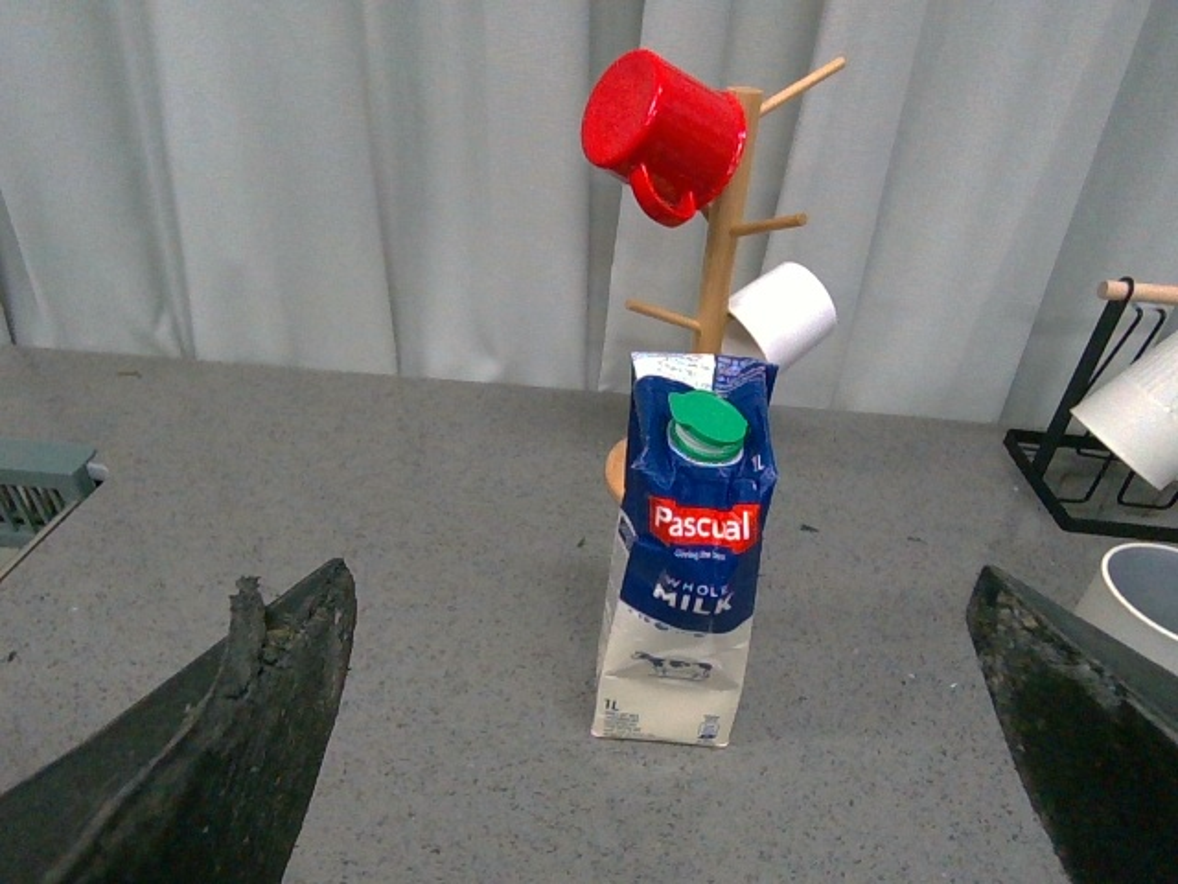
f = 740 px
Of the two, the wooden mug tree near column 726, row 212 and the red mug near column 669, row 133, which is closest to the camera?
the red mug
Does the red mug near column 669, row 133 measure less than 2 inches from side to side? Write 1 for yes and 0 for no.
0
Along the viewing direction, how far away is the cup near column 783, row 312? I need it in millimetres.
roughly 509 millimetres
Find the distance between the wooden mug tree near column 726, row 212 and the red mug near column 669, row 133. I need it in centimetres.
roughly 9 centimetres
